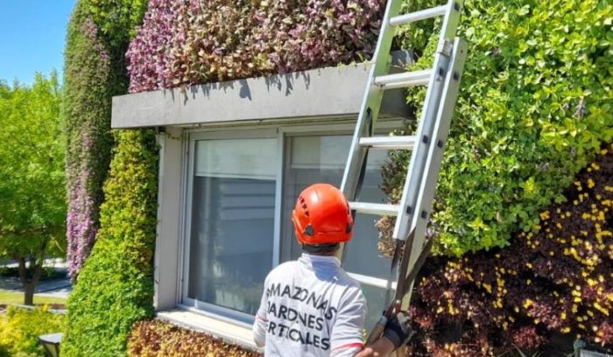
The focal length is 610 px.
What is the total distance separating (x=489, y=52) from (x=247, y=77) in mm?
2357

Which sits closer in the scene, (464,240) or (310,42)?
(464,240)

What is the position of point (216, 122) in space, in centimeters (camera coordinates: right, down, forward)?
(-77, -49, 537)

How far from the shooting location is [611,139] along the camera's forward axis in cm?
303

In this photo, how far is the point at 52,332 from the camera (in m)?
9.62

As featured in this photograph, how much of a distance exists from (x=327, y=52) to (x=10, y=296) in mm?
28315

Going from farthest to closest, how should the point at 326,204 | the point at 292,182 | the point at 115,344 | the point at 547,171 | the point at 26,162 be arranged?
the point at 26,162
the point at 115,344
the point at 292,182
the point at 547,171
the point at 326,204

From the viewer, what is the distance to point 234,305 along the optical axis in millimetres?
5855

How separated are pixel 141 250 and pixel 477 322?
12.7ft

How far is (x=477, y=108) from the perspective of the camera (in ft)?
11.0

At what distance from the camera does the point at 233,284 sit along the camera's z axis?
5.88 metres

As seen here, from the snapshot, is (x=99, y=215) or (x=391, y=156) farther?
(x=99, y=215)

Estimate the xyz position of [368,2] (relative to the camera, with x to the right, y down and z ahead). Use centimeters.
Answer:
(43, -122, 415)

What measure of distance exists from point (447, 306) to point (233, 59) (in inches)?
107

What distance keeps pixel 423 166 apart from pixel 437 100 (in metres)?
0.36

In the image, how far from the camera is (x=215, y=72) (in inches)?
211

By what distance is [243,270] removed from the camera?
5.77 m

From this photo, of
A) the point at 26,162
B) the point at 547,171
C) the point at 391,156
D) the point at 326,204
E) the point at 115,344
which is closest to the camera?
the point at 326,204

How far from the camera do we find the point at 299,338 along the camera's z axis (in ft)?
8.63

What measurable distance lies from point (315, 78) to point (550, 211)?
194 centimetres

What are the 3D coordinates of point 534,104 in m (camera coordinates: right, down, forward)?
(1.21, -0.39, 3.13)

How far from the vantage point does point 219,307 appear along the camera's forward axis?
600cm

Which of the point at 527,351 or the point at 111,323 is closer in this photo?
the point at 527,351
